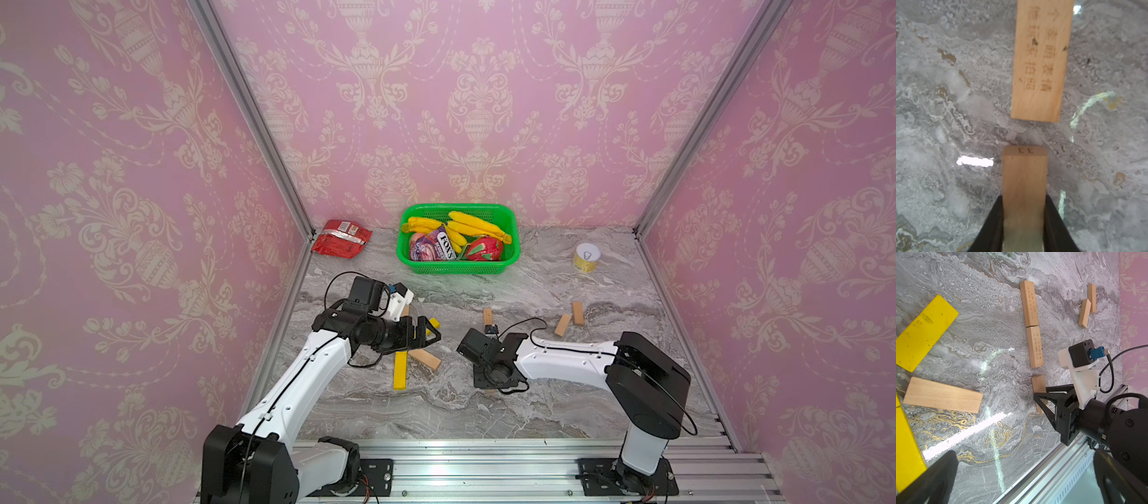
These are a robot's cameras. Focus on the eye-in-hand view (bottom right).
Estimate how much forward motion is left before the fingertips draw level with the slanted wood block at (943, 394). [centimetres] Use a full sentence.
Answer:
Ignoring sideways offset, the slanted wood block at (943, 394) is ahead of the fingertips along the approach axis by 8.9 centimetres.
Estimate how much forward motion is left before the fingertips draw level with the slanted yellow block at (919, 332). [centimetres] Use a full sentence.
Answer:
Ignoring sideways offset, the slanted yellow block at (919, 332) is ahead of the fingertips along the approach axis by 10.3 centimetres.
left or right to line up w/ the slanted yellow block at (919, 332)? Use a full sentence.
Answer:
To reach the slanted yellow block at (919, 332), the hand has to go left.
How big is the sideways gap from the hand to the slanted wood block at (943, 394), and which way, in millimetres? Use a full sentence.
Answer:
The lateral offset of the slanted wood block at (943, 394) from the gripper fingertips is 105 millimetres to the left.
